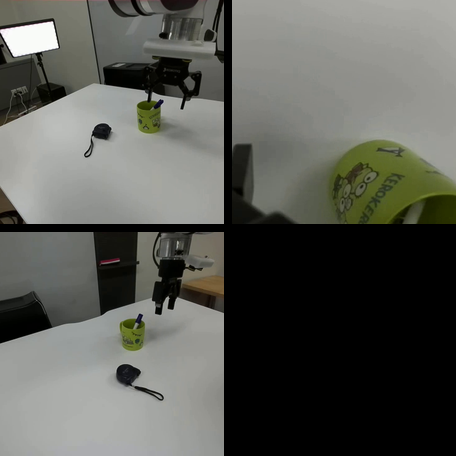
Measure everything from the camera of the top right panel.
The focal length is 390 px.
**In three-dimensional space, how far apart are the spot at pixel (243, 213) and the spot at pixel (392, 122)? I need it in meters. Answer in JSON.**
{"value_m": 0.229}

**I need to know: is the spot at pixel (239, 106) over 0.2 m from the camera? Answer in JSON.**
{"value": true}

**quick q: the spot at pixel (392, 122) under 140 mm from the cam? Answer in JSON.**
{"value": false}

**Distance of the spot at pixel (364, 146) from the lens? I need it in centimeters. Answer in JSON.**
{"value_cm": 31.5}

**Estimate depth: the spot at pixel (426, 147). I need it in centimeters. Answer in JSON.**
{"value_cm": 33.7}

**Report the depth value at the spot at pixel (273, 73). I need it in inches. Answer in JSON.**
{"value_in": 11.1}

